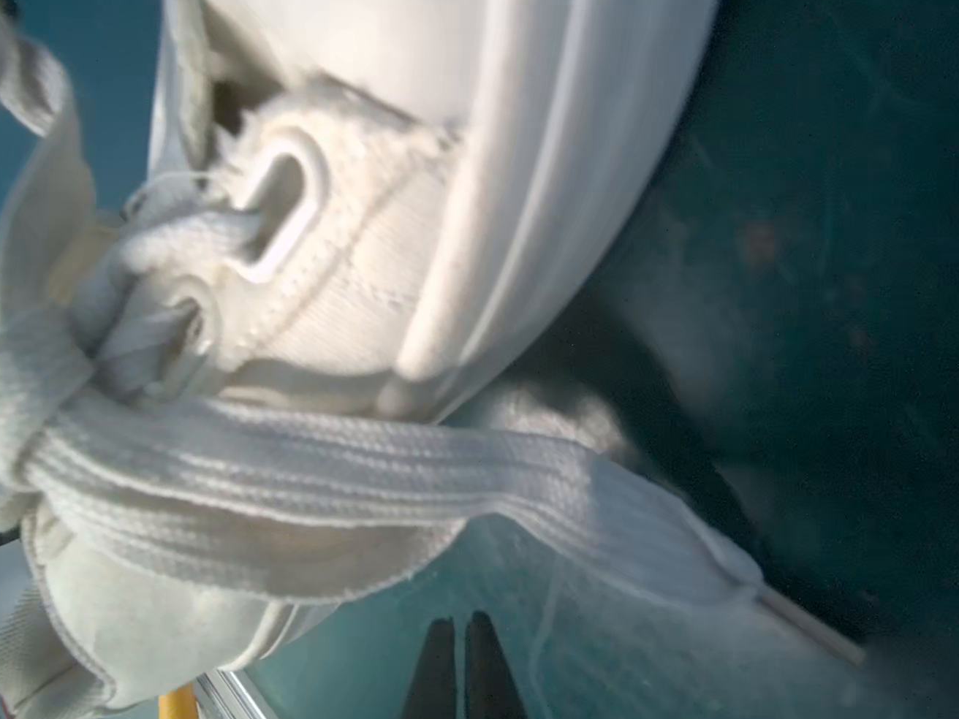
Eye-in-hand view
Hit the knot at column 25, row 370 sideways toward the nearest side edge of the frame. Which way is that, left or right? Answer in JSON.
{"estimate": "left"}
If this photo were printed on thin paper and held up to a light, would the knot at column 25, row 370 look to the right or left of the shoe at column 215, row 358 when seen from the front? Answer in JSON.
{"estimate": "left"}
